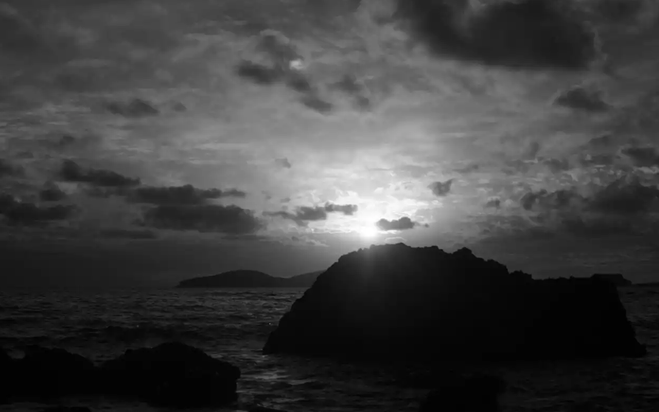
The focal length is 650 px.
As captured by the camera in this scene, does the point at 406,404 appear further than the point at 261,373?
No

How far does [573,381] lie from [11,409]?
886 inches

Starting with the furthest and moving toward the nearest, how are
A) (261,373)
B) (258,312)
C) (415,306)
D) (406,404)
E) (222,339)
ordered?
(258,312) > (222,339) > (415,306) > (261,373) > (406,404)

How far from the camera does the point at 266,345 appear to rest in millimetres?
40661

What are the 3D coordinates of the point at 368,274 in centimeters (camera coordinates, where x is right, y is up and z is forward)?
(236, -420, 4018)

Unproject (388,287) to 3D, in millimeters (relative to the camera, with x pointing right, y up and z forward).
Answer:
(3534, -4850, 39225)

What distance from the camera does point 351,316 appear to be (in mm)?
38930

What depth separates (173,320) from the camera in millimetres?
63086

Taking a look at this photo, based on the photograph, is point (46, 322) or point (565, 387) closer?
point (565, 387)

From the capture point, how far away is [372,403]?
25.0 m

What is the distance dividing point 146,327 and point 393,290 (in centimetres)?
2235

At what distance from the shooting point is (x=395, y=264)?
40.5 meters

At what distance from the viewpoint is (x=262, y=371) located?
1305 inches

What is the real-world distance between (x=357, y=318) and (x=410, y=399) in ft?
43.9

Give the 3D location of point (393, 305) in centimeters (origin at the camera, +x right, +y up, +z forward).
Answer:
(372, -585, 3863)

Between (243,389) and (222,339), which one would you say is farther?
(222,339)

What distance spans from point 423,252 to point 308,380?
13984 millimetres

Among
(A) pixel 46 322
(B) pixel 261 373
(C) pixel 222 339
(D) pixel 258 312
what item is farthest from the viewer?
(D) pixel 258 312

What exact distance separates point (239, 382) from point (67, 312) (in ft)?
165

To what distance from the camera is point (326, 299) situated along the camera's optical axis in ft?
134

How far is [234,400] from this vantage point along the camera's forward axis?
25.7 m

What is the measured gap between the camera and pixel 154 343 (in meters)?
45.6

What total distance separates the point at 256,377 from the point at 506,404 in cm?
1216
